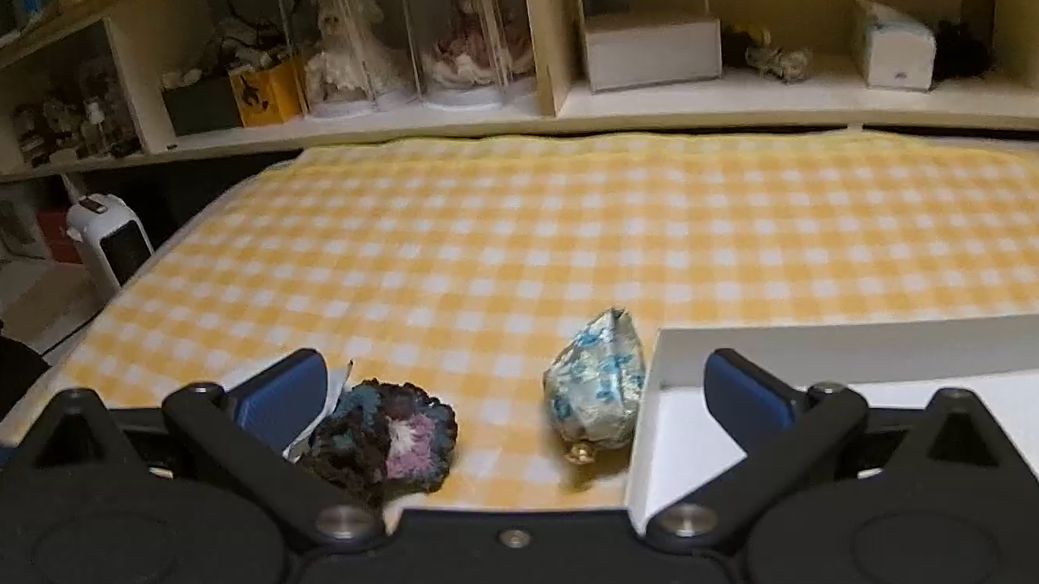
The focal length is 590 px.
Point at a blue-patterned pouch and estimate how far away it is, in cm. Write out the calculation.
Position in the image: (599, 391)
Opposite edges: (545, 405), (646, 368)
Size in the image = √((646 − 545)² + (405 − 368)²) = 108 px
Actual size ≈ 6.2 cm
Depth = focal length × actual size ÷ size in the image = 590 × 6.2 ÷ 108 = 33.9 cm
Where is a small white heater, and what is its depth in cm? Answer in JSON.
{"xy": [111, 245], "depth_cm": 73.4}
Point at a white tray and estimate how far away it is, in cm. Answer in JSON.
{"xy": [901, 347], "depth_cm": 30.7}
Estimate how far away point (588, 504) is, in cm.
30.5
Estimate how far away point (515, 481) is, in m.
0.32
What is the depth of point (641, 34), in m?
0.69
